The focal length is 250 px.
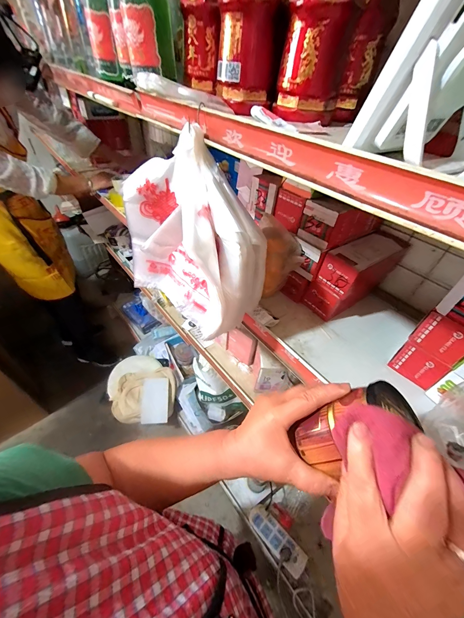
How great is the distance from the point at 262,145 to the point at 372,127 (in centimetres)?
10.3

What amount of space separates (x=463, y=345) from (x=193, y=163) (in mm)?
449

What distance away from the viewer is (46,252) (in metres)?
1.127

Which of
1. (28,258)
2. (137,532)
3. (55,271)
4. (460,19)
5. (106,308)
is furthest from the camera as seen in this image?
(106,308)

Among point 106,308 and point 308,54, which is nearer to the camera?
point 308,54

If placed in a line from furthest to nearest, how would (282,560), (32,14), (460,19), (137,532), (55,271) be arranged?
(55,271) → (282,560) → (32,14) → (137,532) → (460,19)

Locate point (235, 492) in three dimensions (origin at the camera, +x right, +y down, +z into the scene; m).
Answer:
(0.014, 0.749, 1.031)

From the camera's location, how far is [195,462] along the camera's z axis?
0.276 m

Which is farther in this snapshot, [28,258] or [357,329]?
[28,258]

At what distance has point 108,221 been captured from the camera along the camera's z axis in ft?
5.022

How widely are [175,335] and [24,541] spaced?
132.0 cm

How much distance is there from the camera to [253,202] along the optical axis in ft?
1.777

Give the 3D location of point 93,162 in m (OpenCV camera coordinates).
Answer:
(-0.654, -0.693, 1.193)

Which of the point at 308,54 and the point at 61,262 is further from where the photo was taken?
the point at 61,262

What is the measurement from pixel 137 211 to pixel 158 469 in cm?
36.8

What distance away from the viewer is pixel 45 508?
0.156 metres

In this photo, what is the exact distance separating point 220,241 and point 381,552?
0.334m

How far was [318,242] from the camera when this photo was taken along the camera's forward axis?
46.8cm

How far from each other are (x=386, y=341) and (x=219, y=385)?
0.637 metres

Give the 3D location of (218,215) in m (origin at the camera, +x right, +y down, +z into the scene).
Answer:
(-0.018, -0.124, 0.335)

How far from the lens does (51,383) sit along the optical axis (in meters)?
1.557

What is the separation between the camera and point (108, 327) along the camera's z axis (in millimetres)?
1770

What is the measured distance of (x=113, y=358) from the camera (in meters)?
1.698
